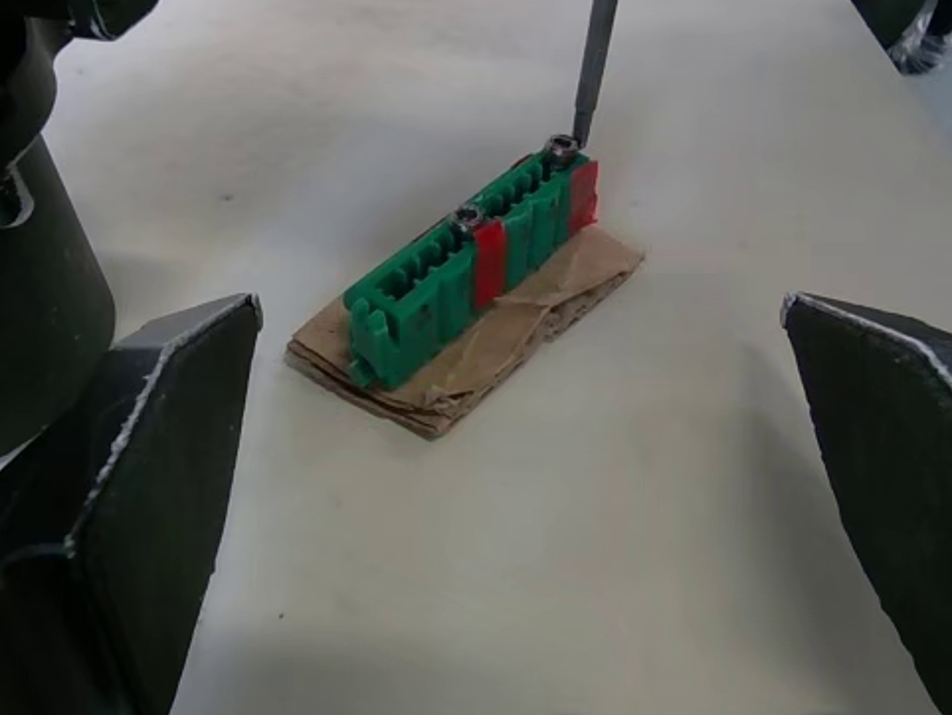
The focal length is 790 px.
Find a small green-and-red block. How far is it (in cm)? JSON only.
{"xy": [430, 292], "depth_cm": 10.4}
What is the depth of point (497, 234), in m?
0.111
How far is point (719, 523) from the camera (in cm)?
9.6
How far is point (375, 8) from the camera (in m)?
0.189
